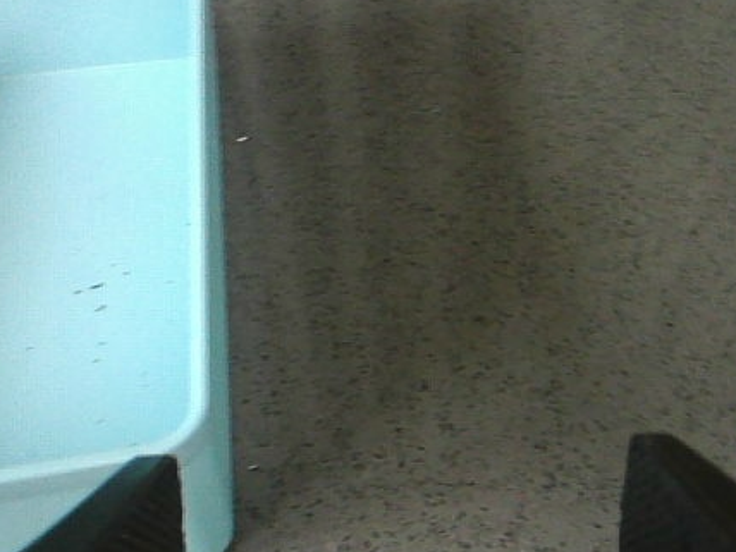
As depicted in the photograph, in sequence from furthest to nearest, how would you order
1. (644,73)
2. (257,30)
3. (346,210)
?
(257,30) → (644,73) → (346,210)

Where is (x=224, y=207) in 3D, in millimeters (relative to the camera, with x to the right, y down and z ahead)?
(-71, -34, 428)

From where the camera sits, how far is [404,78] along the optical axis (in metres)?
0.486

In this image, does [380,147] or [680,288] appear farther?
[380,147]

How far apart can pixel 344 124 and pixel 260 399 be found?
17.5cm

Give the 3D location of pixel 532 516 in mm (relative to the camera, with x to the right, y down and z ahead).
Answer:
(62, 91, 316)

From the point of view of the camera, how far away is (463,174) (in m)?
0.433

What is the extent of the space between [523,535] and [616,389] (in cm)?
7.7

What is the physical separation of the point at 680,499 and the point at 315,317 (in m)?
0.293

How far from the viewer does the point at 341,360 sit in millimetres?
366

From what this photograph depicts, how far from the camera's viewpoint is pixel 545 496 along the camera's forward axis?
321 mm

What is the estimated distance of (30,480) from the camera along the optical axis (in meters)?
0.229

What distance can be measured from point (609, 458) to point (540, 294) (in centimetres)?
8.4

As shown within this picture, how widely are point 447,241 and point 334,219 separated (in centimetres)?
5.8

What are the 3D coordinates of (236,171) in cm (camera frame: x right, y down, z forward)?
(-6.8, -5.4, 44.4)

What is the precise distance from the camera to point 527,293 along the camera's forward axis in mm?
382

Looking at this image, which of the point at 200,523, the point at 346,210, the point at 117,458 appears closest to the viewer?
the point at 117,458

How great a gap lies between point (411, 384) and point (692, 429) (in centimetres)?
11.6

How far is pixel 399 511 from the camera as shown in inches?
12.63

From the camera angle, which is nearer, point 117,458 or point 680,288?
point 117,458

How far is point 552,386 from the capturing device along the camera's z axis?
0.351 meters

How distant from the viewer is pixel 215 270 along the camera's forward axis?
33.8 centimetres

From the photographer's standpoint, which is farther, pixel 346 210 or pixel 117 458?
pixel 346 210
